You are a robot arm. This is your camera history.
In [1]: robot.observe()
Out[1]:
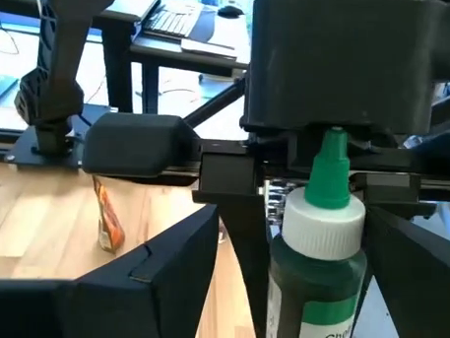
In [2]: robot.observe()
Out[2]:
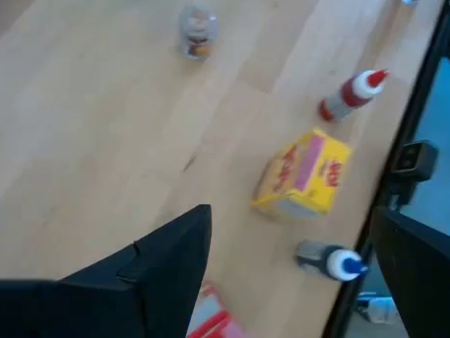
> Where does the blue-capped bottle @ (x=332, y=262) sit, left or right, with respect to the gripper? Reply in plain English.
right
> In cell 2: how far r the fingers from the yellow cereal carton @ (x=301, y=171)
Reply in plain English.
About 16.4 cm.
